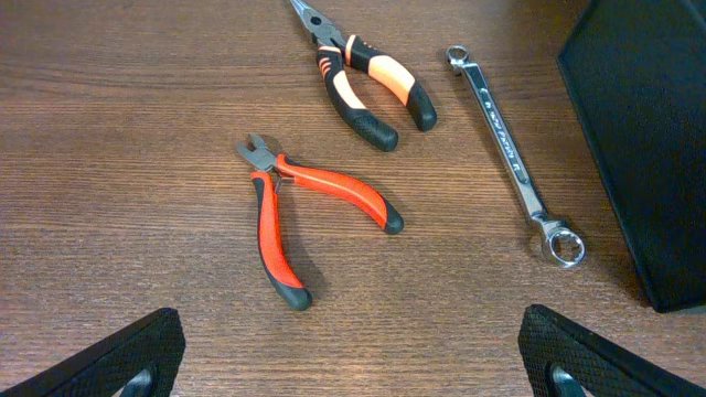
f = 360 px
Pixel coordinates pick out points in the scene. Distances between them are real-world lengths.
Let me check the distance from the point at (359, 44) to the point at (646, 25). 160 mm.
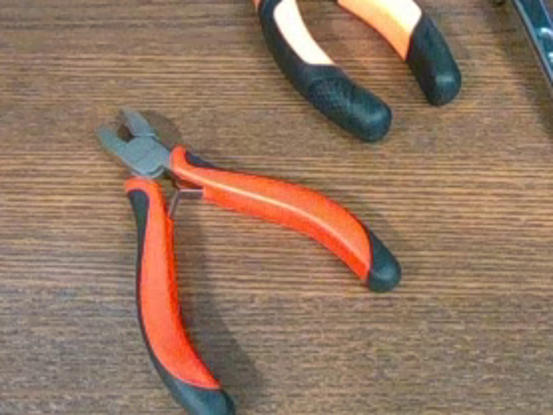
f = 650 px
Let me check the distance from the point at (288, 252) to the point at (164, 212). 40 mm.
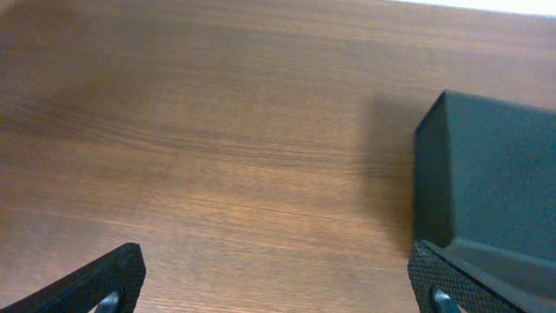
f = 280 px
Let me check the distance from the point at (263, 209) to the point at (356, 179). 123 mm.
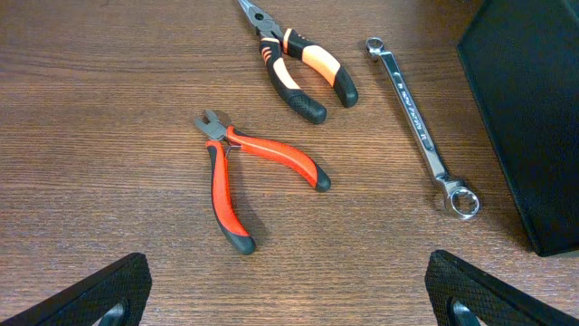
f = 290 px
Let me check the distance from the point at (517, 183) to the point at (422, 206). 62 mm.
